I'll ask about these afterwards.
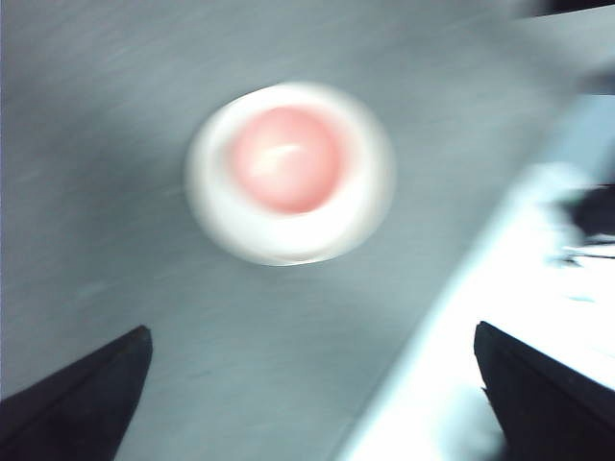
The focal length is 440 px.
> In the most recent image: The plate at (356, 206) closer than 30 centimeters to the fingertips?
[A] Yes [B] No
[B] No
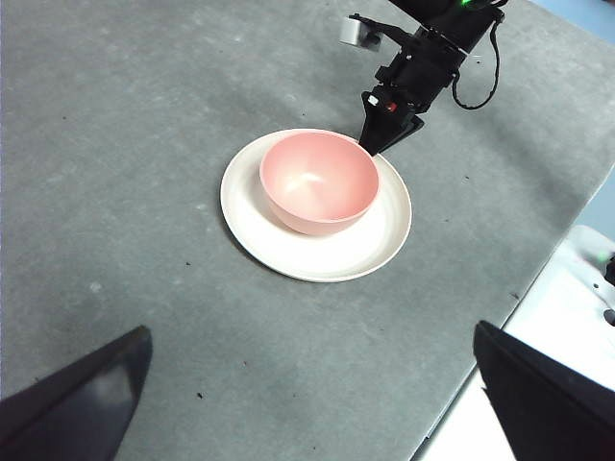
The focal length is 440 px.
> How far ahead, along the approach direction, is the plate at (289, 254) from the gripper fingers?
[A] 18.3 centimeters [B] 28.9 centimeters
[B] 28.9 centimeters
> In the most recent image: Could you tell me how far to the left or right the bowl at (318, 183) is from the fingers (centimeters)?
Right 0.3 centimeters.
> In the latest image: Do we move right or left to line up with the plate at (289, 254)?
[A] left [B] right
[A] left
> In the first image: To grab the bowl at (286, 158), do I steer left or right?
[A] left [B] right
[A] left
